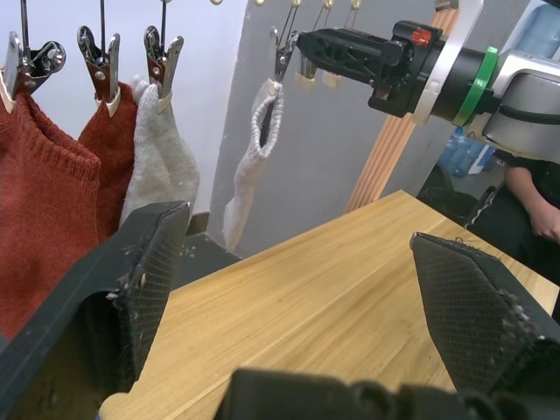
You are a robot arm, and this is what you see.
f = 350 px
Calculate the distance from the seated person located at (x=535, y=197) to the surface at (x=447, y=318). 105.0 cm.
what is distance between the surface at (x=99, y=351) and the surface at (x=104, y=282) 1.4 cm.
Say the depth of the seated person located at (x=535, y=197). 91.4 cm.
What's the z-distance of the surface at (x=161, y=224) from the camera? 7.9 cm.
